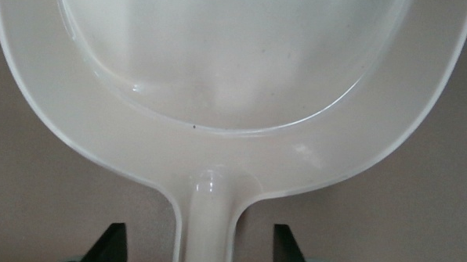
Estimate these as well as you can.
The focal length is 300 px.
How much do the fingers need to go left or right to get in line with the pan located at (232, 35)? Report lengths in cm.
1.8 centimetres to the right.

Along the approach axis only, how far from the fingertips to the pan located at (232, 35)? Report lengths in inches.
1.1 inches.

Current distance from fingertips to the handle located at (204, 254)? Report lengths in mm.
5 millimetres.

